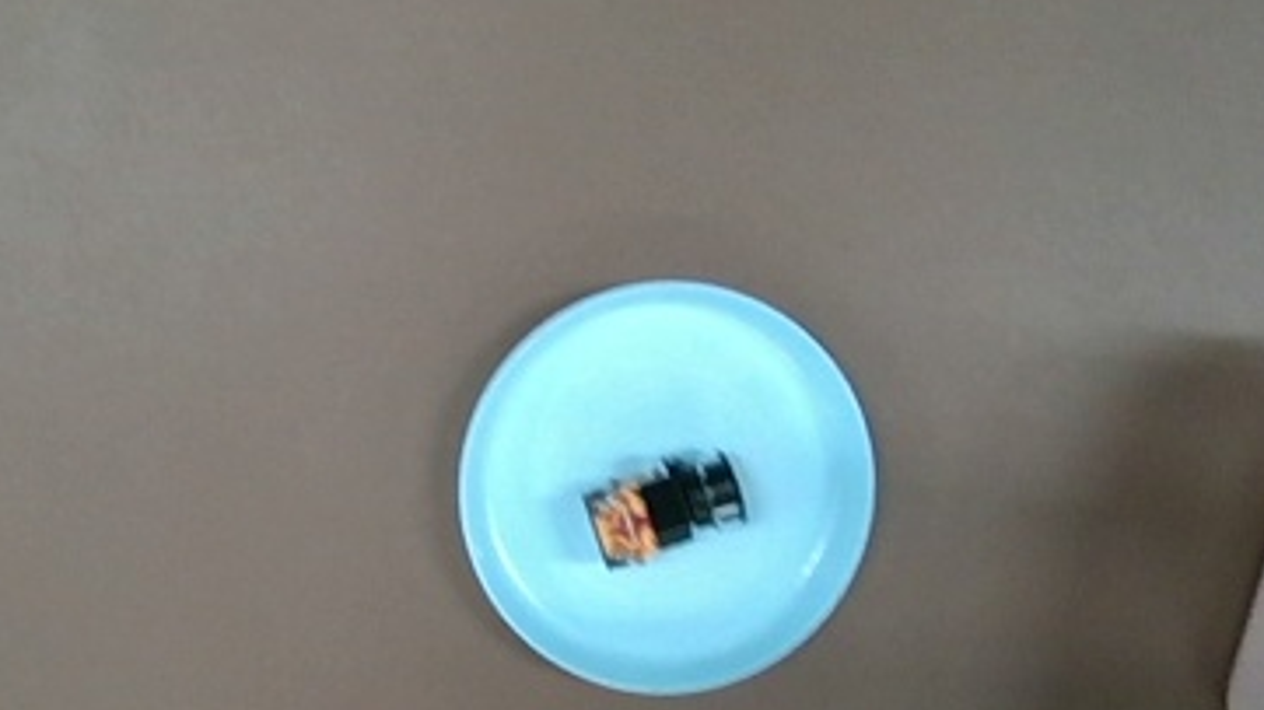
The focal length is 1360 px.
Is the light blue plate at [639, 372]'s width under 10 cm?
No

